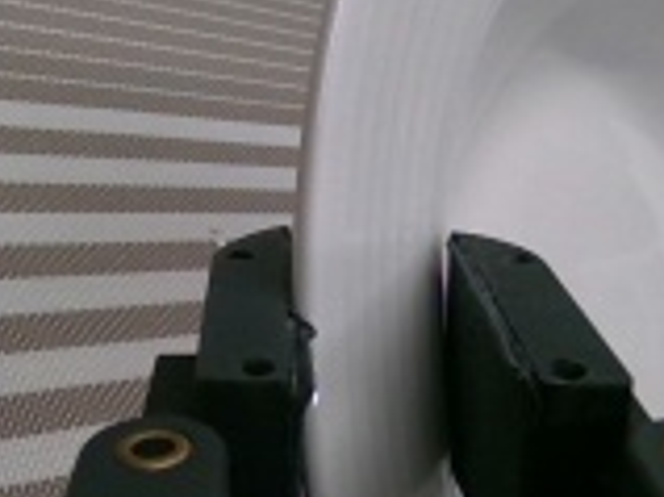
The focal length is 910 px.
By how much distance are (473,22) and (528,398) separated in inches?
2.45

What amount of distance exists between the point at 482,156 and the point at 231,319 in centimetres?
8.0

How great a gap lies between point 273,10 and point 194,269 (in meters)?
0.183

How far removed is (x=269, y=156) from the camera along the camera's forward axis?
1.112 ft

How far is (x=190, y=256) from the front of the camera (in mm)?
278

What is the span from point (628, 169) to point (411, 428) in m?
0.111

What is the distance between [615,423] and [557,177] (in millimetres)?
104

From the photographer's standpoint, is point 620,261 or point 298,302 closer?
point 298,302

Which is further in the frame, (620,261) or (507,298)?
(620,261)

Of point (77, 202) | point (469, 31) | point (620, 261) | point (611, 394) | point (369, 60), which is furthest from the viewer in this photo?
point (77, 202)

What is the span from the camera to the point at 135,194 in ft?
0.927

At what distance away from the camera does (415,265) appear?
10.2cm

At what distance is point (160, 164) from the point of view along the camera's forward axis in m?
0.299

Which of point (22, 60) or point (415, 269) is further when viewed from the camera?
point (22, 60)

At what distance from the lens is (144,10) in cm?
35.5

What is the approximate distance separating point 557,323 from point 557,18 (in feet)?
0.326

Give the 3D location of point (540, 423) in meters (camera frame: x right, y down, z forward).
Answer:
(0.017, 0.015, 0.076)

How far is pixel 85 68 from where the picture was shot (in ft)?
1.014

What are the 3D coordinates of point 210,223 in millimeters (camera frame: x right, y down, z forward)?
(-40, -8, 295)

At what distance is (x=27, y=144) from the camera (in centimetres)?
26.9

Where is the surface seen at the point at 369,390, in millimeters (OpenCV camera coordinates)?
(4, 15, 94)

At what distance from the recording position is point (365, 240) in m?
0.096

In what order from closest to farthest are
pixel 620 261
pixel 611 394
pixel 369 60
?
1. pixel 611 394
2. pixel 369 60
3. pixel 620 261
